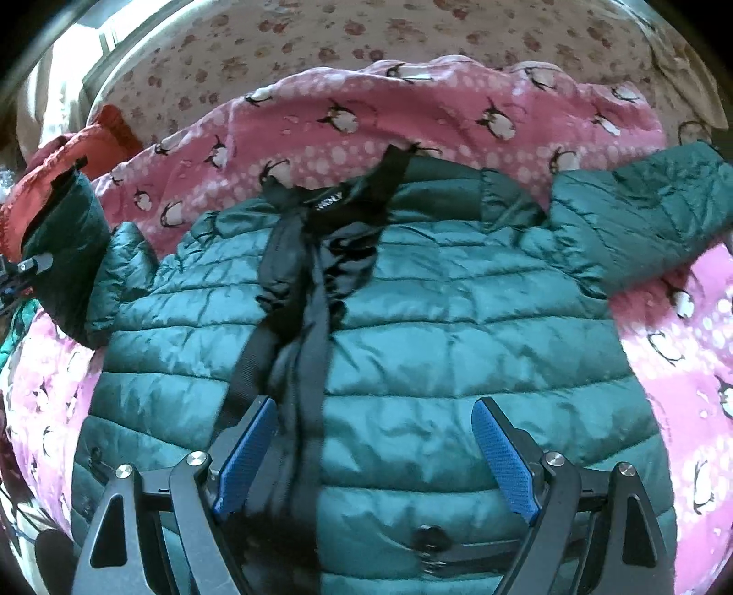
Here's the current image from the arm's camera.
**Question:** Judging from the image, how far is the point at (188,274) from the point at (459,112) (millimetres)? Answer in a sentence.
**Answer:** A string stretched from the point at (188,274) to the point at (459,112) would measure 354 mm.

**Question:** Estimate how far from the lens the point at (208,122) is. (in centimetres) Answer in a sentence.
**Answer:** The distance between the lens and the point at (208,122) is 28.8 cm.

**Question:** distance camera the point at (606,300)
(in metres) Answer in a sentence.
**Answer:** In this image, the depth of the point at (606,300) is roughly 0.157 m.

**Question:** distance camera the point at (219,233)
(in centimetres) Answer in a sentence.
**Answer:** Relative to the camera, the point at (219,233) sits at a depth of 31.4 cm.

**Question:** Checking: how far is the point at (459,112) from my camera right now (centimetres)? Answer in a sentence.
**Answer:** Measured from the camera, the point at (459,112) is 24.5 cm away.

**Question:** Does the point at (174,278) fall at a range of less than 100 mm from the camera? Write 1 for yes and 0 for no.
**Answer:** 0

